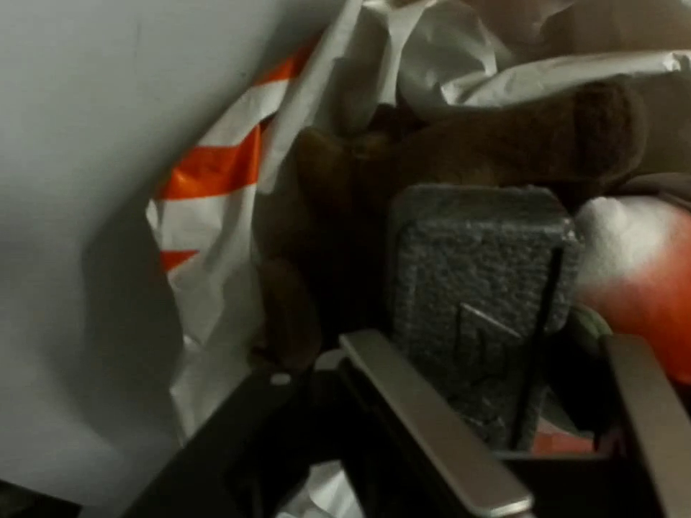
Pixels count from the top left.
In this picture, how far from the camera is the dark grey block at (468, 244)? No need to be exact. 13 cm
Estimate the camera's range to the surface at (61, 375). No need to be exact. 40 cm
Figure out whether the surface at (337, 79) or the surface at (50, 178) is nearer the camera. The surface at (337, 79)
